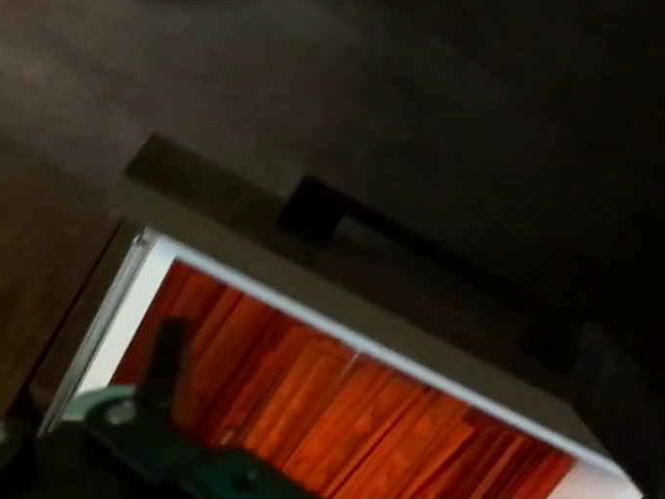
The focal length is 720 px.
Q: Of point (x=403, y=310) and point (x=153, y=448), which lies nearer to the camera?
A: Point (x=153, y=448).
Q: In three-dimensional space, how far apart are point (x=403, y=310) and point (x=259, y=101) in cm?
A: 86 cm.
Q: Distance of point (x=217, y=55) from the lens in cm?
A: 118 cm.
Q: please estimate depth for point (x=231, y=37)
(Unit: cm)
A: 117 cm.
